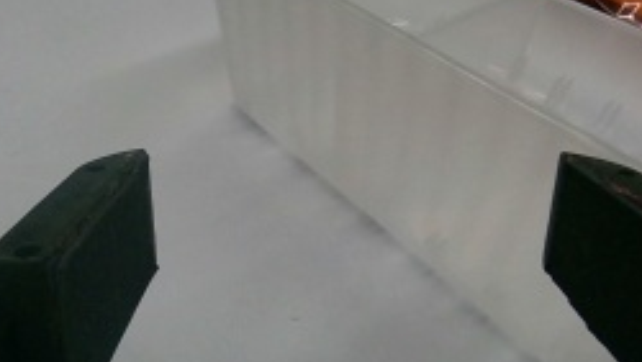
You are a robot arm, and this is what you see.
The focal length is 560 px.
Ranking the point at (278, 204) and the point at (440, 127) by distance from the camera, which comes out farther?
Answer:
point at (278, 204)
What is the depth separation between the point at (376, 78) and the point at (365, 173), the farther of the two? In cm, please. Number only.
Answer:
3.4
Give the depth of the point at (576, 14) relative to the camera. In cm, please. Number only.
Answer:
25.3
